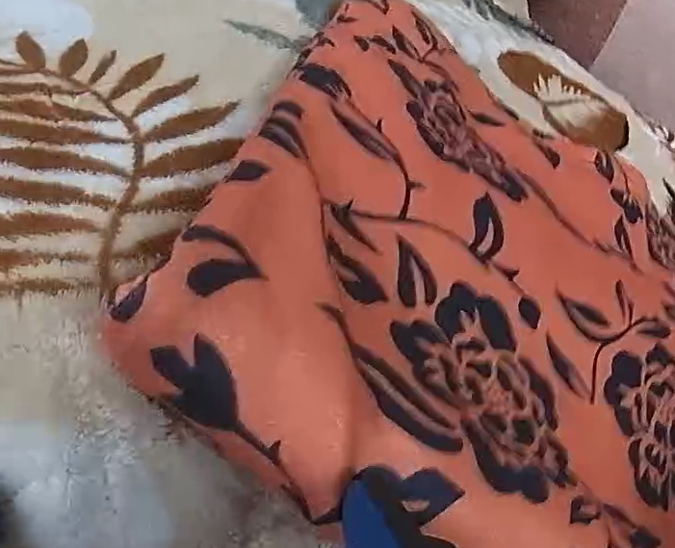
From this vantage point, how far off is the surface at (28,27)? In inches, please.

About 8.3 in.

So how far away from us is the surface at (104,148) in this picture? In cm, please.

The depth is 18.1 cm.

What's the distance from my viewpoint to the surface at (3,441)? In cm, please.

About 10.1 cm.

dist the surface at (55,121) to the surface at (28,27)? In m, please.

~0.068 m

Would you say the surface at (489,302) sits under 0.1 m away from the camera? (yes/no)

No.

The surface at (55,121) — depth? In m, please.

Roughly 0.182 m from the viewpoint.

